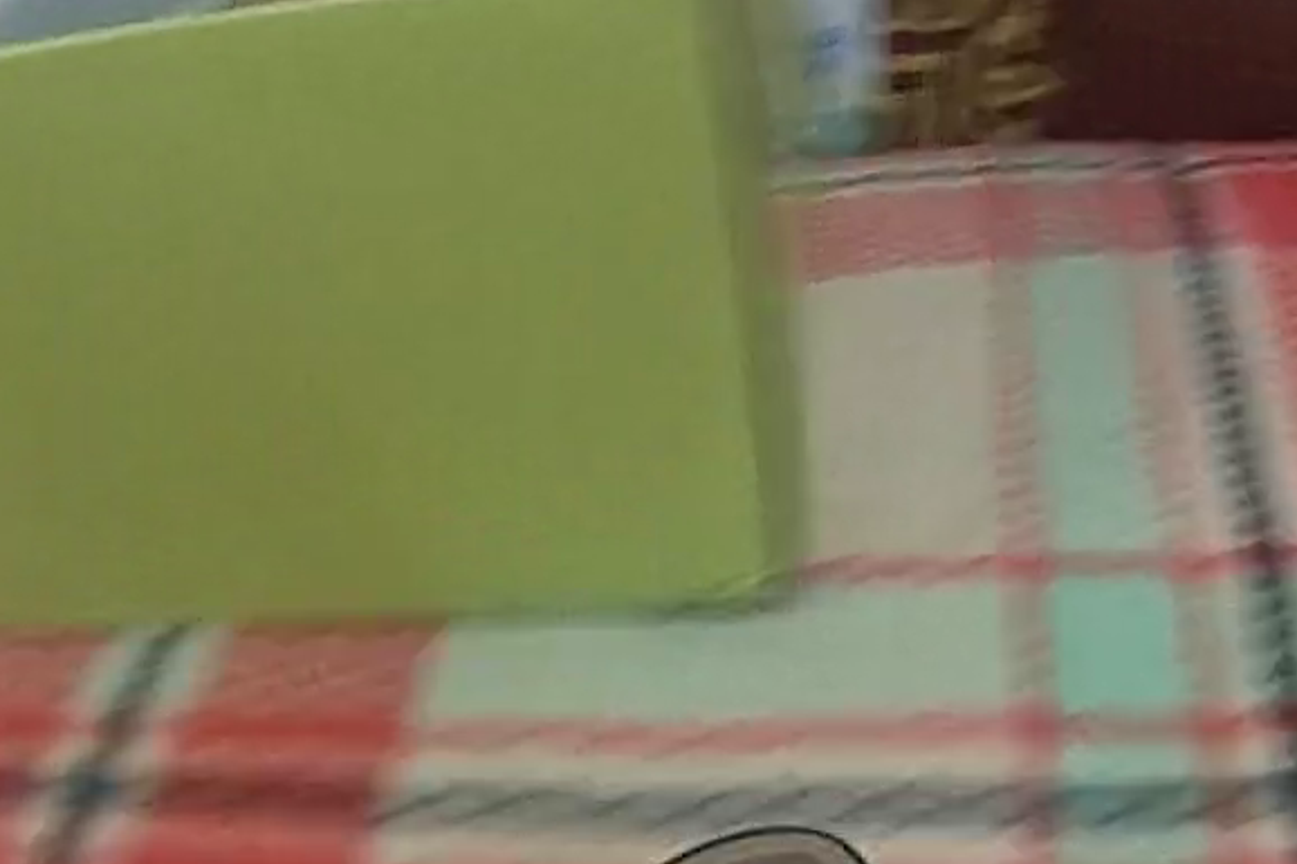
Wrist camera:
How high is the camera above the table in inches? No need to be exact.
6 inches
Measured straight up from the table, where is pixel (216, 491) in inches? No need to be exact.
1 inch
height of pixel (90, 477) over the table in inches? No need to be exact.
1 inch
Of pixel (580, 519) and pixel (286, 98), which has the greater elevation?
pixel (286, 98)
